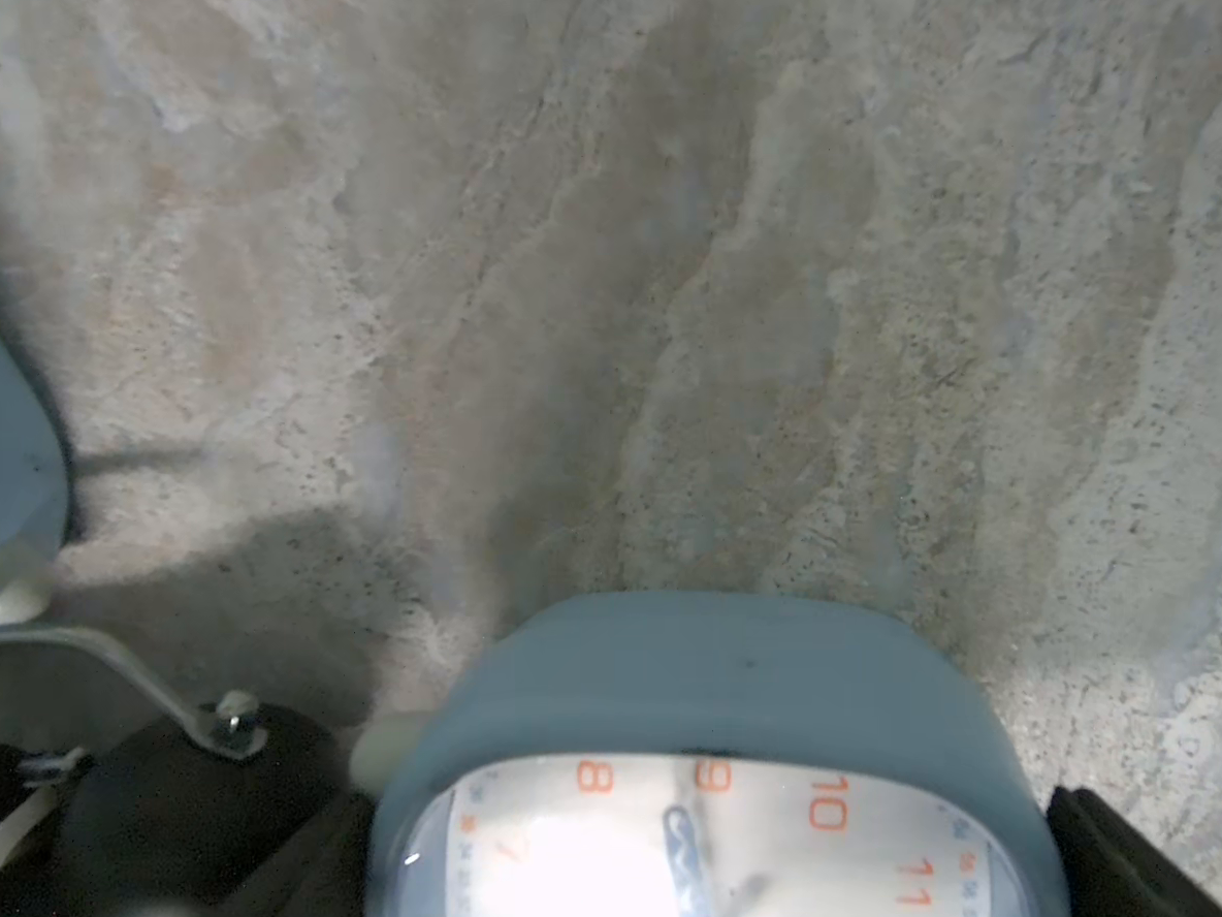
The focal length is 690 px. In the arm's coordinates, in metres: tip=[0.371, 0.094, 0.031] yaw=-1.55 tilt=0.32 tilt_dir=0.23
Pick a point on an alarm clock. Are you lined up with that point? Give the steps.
Alarm clock: at (708, 852)
Where the gripper would land: (703, 832)
Error right in the picture ≈ 0.001 m
Error up in the picture ≈ 0.007 m (as if seen from straight overhead; perspective puts the point's pixel below the landing spot)
Picture right, in the arm's axes = (cos(yaw), sin(yaw)) = (cos(-1.55), sin(-1.55)) = (0.021, -1.000)
Picture up, in the arm's axes = (-sin(yaw), cos(yaw)) = (1.000, 0.021)
Move = error right × picture right + error up × picture up = 0.001 × (0.021, -1.000) + 0.007 × (1.000, 0.021) = (0.007, -0.001) m
Goal = tip + move = (0.371, 0.094) + (0.007, -0.001) = (0.378, 0.093) m
Length of the move = √(0.007² + (-0.001)²) = 0.007 m
Lined up (within 0.02 m)? 0.007 < 0.02, so yes
